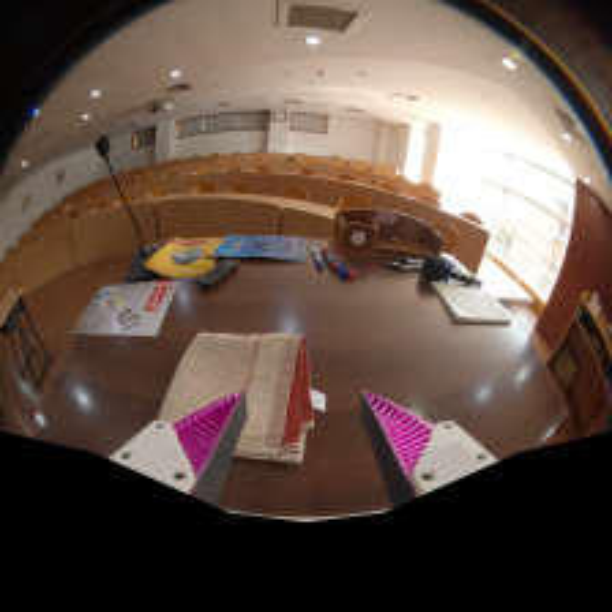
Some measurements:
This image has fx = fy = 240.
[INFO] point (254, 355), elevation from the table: 4 centimetres
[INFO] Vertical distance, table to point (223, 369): 3 centimetres
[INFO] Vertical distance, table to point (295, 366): 5 centimetres
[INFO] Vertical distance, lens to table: 31 centimetres
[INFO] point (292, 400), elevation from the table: 4 centimetres
